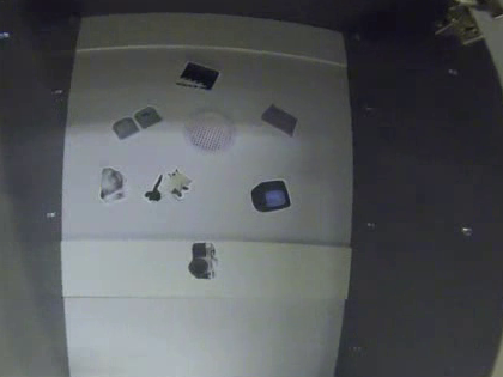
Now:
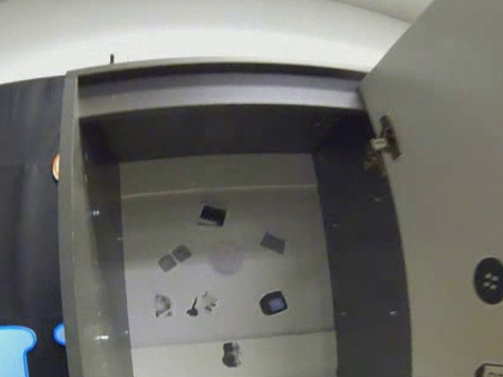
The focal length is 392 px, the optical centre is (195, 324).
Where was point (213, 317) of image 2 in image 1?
[183, 206]
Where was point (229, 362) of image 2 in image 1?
[198, 270]
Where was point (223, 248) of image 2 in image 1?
[208, 116]
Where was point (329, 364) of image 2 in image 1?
[336, 293]
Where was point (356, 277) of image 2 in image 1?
[400, 173]
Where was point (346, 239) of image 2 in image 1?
[390, 121]
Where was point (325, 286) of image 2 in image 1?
[345, 186]
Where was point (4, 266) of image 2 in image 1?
out of view
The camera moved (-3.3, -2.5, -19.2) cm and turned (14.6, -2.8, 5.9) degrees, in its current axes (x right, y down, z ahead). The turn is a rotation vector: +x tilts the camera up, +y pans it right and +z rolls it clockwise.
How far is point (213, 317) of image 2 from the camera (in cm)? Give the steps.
Match in image 1: (183, 206)
Lens distortion: too large to triangulate
Estimated depth ≈ 64.7 cm
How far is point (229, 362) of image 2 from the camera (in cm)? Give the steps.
Match in image 1: (198, 270)
Lens distortion: too large to triangulate
Estimated depth ≈ 64.8 cm
